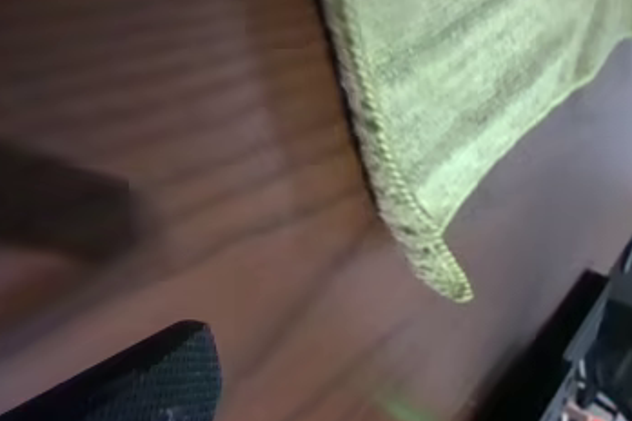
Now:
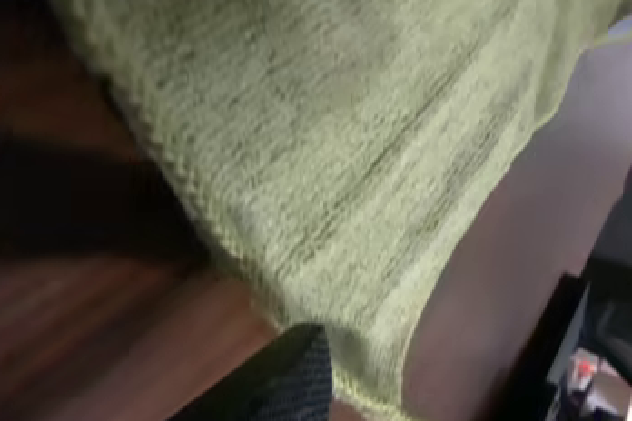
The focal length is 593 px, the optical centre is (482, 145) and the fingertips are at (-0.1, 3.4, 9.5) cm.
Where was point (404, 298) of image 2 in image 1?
[451, 175]
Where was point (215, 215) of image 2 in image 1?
out of view
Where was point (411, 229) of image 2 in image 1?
[464, 114]
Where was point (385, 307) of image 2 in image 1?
[437, 172]
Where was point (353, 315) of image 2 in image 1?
[410, 164]
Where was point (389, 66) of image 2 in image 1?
out of view
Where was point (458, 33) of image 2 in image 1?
out of view
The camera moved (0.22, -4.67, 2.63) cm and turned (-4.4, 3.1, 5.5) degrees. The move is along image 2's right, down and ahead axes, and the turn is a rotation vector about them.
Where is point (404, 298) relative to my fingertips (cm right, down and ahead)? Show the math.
Same point in image 1: (451, 175)
Lens distortion: small
Corrected for the turn = (451, 175) rotated by (4.4, -3.1, -5.5) degrees = (420, 134)
Disparity in y = 134 - 298 = -164 px
Pixels from centre = 134 - 145 = -11 px
Depth = (focal length * move down - pixels from centre * move ahead) / disparity = (593 * (-4.67) - (-11) * 2.63) / (-164) = (-2769.31 - (-28.93)) / (-164) = -2740.38 / (-164) = 16.7 cm
Right of the camera = (x - centre x) * depth / focal length = (404 - 482) * 16.7 / 593 = -2.2 cm
Down from the camera = (y - centre y) * depth / focal length = (298 - 145) * 16.7 / 593 = 4.3 cm
Offset = (right, down, depth) - fingertips = (-2.2, 4.3, 16.7) - (-0.1, 3.4, 9.5) = (-2.1, 0.9, 7.2) cm
Between the fingers? no
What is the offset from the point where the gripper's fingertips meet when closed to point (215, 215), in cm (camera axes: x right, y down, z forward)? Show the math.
Same point in image 1: out of view, so can't triangulate
Depth by eye: about 8.8 cm
Right of the camera = (x - centre x) * depth / focal length = (215 - 482) * 8.8 / 593 = -4.0 cm
Down from the camera = (y - centre y) * depth / focal length = (215 - 145) * 8.8 / 593 = 1.0 cm
Offset = (right, down, depth) - fingertips = (-4.0, 1.0, 8.8) - (-0.1, 3.4, 9.5) = (-3.9, -2.4, -0.7) cm
Between the fingers? no
